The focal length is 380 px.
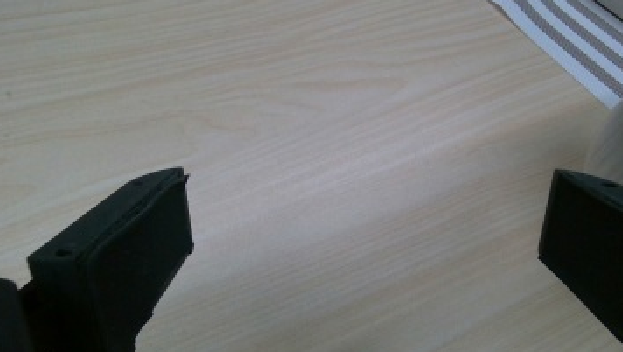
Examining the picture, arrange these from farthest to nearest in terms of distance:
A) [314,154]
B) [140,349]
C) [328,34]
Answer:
[328,34] > [314,154] > [140,349]

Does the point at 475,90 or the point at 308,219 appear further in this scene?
the point at 475,90

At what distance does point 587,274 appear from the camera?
7.6cm

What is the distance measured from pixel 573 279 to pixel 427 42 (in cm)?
20.0

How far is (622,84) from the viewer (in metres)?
0.231

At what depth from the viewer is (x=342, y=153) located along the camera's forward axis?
196 mm

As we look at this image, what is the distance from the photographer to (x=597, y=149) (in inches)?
5.83

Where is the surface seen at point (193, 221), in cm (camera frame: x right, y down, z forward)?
(-5.3, 2.0, 17.4)

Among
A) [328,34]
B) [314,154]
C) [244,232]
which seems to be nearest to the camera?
[244,232]

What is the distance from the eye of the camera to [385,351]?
0.148 m

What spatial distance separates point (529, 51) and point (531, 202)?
12.0cm

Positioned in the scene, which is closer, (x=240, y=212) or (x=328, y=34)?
(x=240, y=212)

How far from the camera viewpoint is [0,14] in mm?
243

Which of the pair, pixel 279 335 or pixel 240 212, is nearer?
pixel 279 335

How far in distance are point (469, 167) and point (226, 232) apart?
12.6 centimetres

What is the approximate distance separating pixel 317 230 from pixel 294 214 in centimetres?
1.3

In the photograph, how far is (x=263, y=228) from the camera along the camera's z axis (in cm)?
17.3

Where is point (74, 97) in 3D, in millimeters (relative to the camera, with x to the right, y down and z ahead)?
(-128, -43, 210)

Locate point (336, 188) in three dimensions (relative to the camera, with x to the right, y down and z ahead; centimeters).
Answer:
(1.3, 0.6, 18.5)

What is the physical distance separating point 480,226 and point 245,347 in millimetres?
116

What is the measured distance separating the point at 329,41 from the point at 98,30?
14.4 centimetres

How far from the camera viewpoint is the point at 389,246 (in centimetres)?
17.0

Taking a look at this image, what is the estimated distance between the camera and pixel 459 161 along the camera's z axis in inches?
7.70
